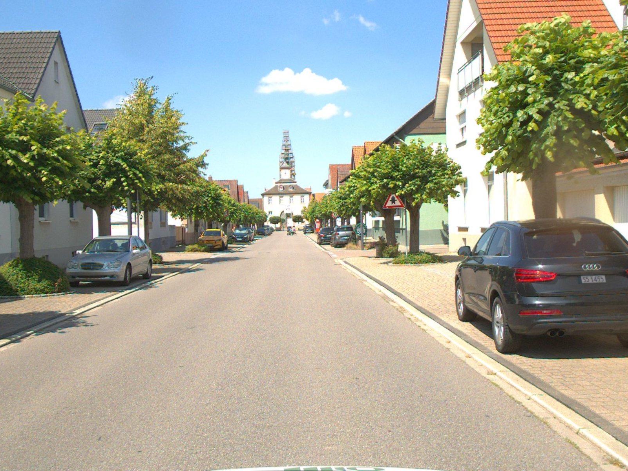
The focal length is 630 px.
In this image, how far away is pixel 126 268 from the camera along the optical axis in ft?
60.0

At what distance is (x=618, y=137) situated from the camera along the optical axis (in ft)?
37.8

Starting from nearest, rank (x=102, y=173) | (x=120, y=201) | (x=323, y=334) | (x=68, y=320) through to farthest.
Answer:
(x=323, y=334)
(x=68, y=320)
(x=102, y=173)
(x=120, y=201)

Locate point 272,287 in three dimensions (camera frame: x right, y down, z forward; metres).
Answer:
(-1.10, 1.31, 16.54)

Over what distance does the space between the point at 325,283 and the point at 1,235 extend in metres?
11.8

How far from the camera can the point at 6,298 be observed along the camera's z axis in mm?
15117

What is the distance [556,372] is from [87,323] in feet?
26.1

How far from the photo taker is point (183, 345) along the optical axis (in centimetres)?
854

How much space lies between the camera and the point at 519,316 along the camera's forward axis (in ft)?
24.4

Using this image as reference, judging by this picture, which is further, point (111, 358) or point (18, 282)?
point (18, 282)

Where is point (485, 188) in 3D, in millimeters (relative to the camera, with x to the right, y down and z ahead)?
(7086, -1863, 26401)

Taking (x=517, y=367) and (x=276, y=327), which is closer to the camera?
(x=517, y=367)

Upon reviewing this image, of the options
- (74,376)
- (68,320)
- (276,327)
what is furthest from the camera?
(68,320)

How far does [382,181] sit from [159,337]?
1534 centimetres

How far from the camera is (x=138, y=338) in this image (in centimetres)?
938

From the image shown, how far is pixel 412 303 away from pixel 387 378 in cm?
650

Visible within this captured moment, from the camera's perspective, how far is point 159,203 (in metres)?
29.2

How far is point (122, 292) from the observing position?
54.6 feet

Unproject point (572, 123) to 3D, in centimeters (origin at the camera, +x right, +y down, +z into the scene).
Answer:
(407, -168, 1006)

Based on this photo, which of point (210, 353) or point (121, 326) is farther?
point (121, 326)

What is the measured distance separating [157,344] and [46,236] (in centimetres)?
1864

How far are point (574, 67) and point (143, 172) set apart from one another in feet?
53.9

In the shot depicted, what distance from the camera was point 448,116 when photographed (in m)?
31.5
